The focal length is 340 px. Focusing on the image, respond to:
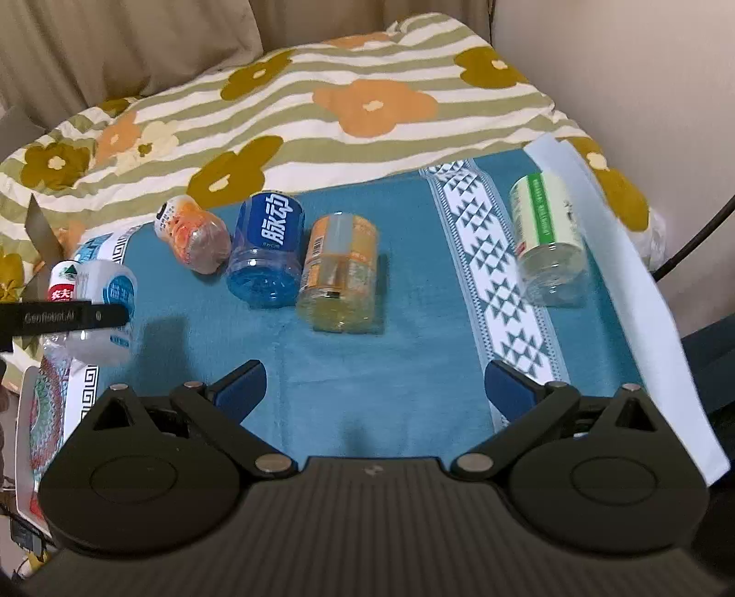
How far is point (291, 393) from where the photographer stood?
253 mm

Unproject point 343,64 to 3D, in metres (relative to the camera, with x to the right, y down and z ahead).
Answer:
(-0.079, -0.611, 0.793)

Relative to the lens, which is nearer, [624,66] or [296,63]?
[624,66]

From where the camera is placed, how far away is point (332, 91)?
2.317 ft

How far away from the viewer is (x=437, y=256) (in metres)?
0.295

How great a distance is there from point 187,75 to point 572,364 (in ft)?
5.004

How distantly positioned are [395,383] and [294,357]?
84mm

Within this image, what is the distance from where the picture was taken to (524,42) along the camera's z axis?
0.798 m

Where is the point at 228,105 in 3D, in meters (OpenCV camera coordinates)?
(-0.415, -0.522, 0.821)

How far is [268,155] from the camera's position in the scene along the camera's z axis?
612 mm

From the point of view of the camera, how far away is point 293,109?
26.30 inches

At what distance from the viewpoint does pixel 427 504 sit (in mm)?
47

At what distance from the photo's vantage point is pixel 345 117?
65.8 cm

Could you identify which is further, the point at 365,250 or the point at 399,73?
the point at 399,73

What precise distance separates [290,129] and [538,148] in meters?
0.486

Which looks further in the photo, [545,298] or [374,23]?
[374,23]

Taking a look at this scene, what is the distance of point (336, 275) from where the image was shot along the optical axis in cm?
24.1

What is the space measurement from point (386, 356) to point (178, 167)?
764 millimetres

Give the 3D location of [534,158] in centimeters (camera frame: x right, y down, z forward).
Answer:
(19.3, -15.3, 35.4)

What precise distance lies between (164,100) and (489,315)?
123.4 centimetres

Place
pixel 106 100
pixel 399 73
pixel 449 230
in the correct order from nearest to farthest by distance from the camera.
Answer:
pixel 449 230 < pixel 399 73 < pixel 106 100

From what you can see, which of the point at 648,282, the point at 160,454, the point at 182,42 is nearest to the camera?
the point at 160,454

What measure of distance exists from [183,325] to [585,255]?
1.175ft
